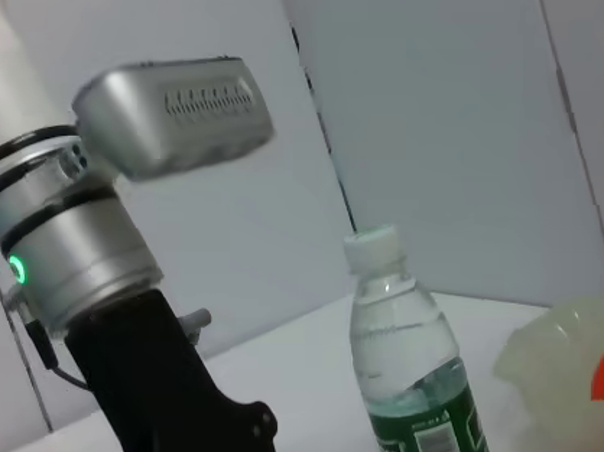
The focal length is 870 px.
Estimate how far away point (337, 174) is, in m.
1.06
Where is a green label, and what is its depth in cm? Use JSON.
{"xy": [432, 449], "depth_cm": 47.1}
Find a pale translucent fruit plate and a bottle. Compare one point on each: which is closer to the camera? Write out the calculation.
Pale translucent fruit plate: pixel (551, 355), depth ≈ 60.4 cm
Bottle: pixel (411, 373), depth ≈ 47.0 cm
Depths: 47.0 < 60.4
Closer to the camera: bottle
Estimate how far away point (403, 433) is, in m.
0.47
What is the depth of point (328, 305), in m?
1.06
